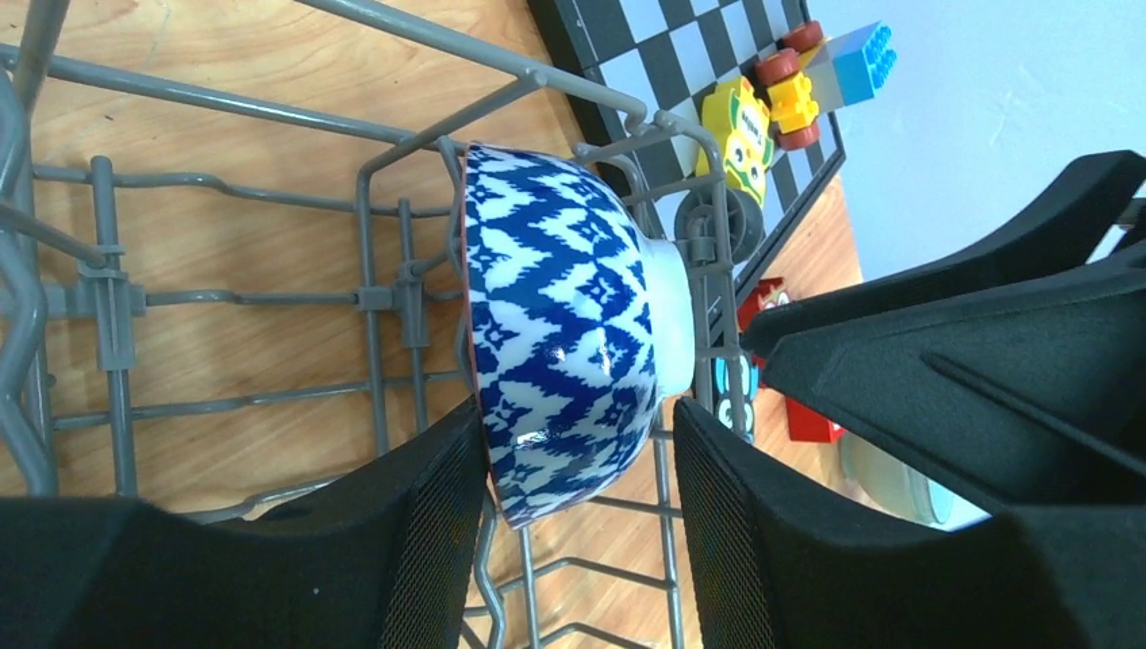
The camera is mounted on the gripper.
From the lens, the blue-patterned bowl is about 13 cm away.
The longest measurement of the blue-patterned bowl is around 9 cm.
